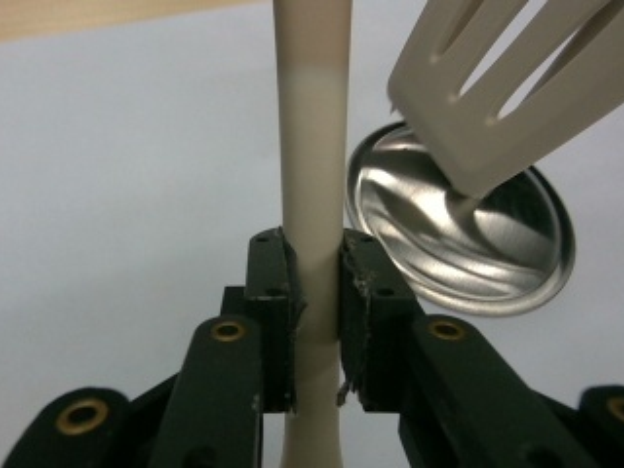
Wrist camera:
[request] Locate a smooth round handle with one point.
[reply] (309, 147)
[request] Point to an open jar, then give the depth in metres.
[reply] This photo doesn't show any open jar.
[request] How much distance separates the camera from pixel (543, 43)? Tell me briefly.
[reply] Roughly 0.135 m from the viewpoint.
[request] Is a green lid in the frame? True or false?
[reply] false
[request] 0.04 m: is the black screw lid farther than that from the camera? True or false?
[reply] I can't answer that: there isn't a black screw lid in the photo.
